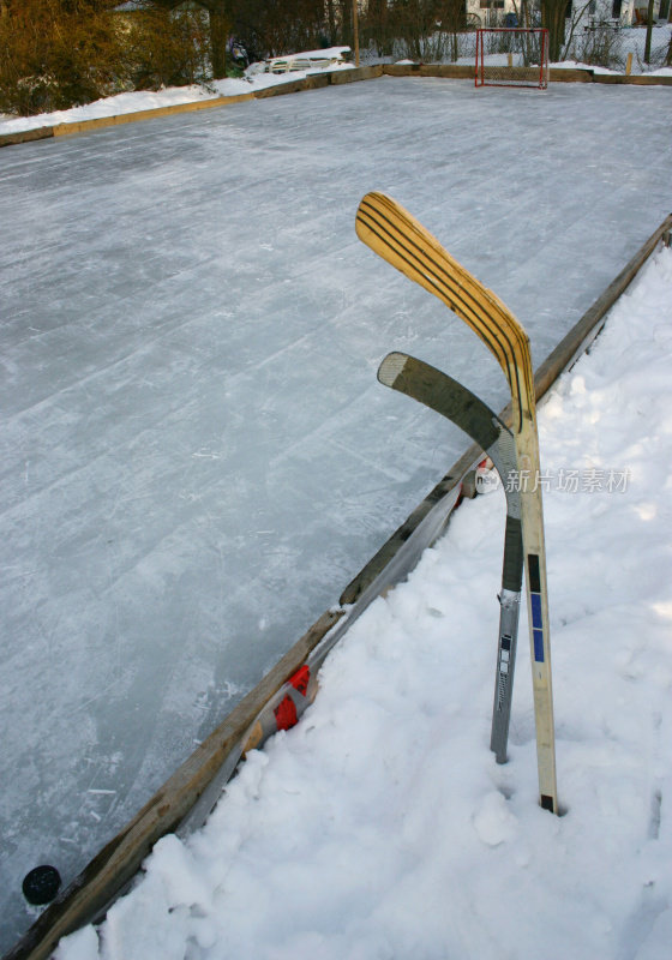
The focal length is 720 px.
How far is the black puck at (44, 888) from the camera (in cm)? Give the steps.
Opposite edges: (41, 865), (41, 907)
True size ≈ 9.8 cm
Size in pixels = 907 - 865 = 42 px
Distance from the camera = focal length · true size / size in pixels = 720 · 9.8 / 42 = 168.0 cm
